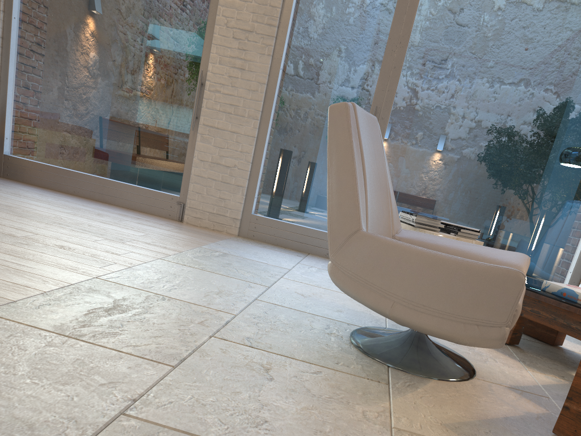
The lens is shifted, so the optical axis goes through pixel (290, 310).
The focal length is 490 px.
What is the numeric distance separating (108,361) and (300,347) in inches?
30.8

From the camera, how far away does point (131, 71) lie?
14.8ft

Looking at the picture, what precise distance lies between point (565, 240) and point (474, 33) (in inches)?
73.0

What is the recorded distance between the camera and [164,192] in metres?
4.72

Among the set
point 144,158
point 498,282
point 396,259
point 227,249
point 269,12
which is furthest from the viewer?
point 144,158

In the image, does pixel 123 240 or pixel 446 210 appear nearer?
pixel 123 240

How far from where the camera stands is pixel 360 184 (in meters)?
2.01

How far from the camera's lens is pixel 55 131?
4774 millimetres

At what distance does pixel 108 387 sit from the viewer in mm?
1354

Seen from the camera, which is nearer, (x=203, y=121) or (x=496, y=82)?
(x=496, y=82)

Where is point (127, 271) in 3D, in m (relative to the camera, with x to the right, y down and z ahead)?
(-0.84, -0.20, 2.55)

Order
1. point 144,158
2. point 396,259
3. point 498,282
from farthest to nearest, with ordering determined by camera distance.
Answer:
point 144,158 → point 396,259 → point 498,282

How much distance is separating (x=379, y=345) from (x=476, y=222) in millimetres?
2630

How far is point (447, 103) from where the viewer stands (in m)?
4.12

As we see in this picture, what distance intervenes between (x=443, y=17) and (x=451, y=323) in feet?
11.2

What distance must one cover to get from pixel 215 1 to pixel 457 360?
373 cm

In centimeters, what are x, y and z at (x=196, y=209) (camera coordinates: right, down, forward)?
(-87, -93, 460)

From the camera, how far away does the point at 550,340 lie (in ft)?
10.1

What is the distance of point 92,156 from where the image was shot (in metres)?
4.77

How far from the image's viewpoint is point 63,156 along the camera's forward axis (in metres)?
4.82

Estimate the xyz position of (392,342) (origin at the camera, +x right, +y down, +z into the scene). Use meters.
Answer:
(0.45, 0.14, 2.19)

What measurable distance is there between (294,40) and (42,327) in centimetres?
359

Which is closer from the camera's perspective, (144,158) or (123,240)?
(123,240)
